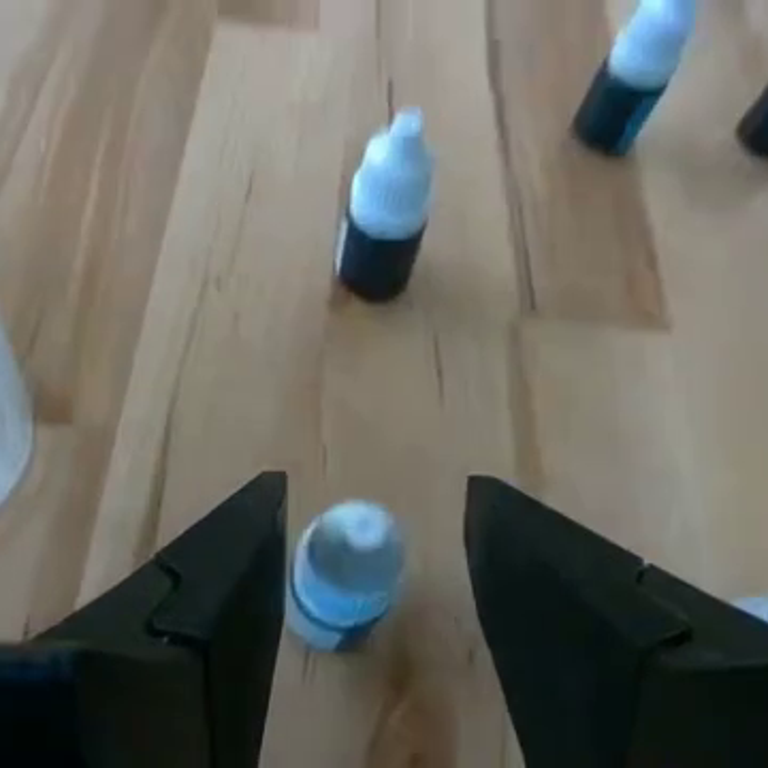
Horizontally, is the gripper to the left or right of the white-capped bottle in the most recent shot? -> left
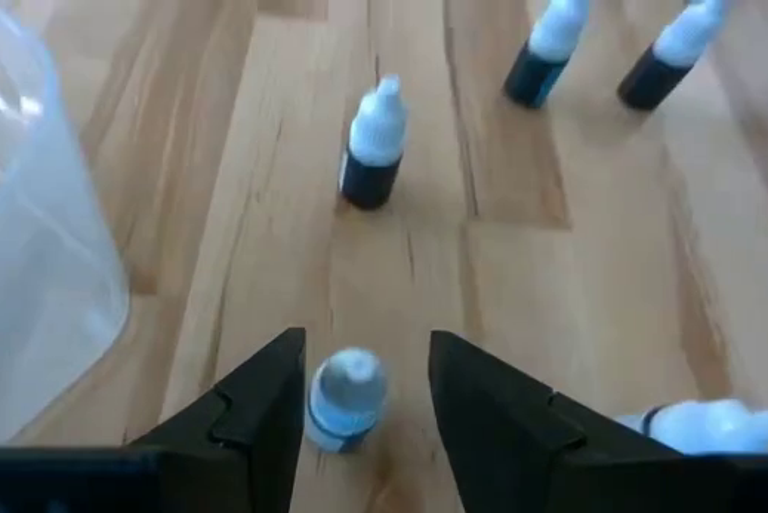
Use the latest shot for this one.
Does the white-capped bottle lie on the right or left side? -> right
